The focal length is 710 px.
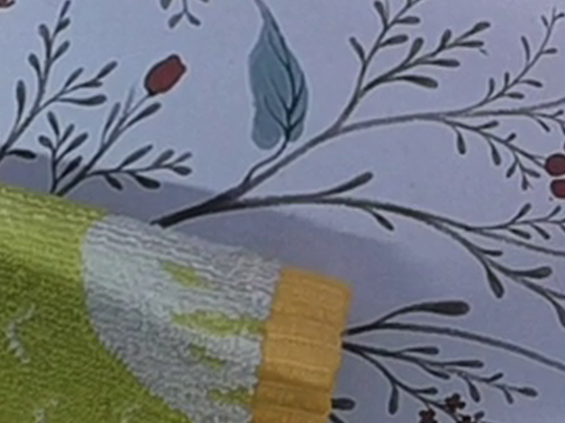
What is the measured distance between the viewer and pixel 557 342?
14.5 centimetres

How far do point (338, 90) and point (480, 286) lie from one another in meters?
0.05

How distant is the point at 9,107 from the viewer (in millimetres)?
147

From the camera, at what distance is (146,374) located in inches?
5.18

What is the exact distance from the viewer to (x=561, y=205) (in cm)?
14.8

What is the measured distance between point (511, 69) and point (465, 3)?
0.02m

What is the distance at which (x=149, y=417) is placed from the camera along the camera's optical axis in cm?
13.1

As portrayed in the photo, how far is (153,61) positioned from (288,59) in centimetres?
2.9

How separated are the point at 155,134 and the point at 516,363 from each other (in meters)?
0.09

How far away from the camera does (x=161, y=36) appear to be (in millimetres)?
149

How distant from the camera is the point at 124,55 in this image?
148 millimetres

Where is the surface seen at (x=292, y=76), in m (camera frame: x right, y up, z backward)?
(0.002, 0.029, -0.149)

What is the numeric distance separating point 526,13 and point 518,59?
0.01 metres

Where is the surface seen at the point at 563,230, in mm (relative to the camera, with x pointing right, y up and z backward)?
(62, -4, -148)

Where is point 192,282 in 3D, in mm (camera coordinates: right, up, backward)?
(-17, -13, -133)

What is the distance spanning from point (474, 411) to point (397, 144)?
0.193 feet

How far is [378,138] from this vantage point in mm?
148

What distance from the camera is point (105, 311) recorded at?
133 millimetres
